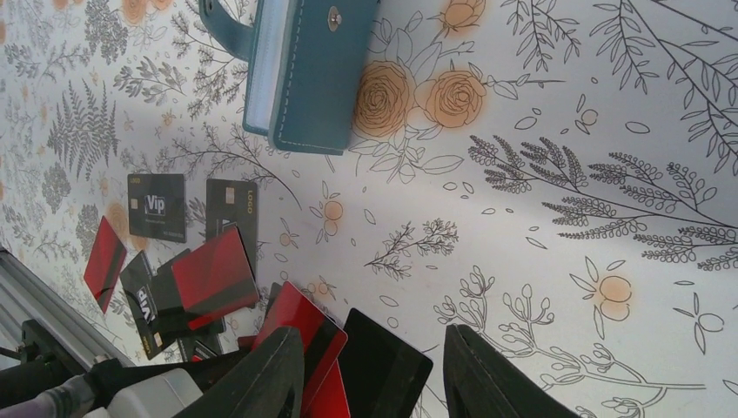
(1) If the teal card holder at (300, 47) were pushed to the red credit card at (109, 252), would it move closer to the viewer or farther from the viewer?
Solution: farther
(2) To place the red credit card at (109, 252) at the horizontal centre of the image, should we move it left or right?
Solution: right
(3) With the teal card holder at (300, 47) as reference, answer right or left: where is the red credit card at (109, 252) in the image?
Solution: left
